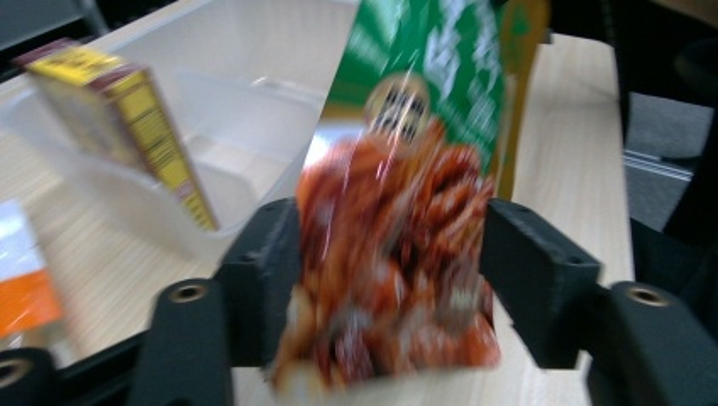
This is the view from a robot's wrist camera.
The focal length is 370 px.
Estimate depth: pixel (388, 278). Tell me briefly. Roughly 152 millimetres from the viewpoint.
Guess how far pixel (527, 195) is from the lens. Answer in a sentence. It's roughly 287 millimetres from the lens.
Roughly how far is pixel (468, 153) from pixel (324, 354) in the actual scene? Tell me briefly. 106 millimetres or so.
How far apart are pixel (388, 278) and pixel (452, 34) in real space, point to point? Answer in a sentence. They're about 105 millimetres apart.
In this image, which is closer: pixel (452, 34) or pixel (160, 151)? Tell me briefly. pixel (452, 34)
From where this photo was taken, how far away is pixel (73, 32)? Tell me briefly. Maybe 1655 millimetres.
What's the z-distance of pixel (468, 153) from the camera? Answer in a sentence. It's about 164 millimetres away.
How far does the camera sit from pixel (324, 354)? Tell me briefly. 147 millimetres from the camera.
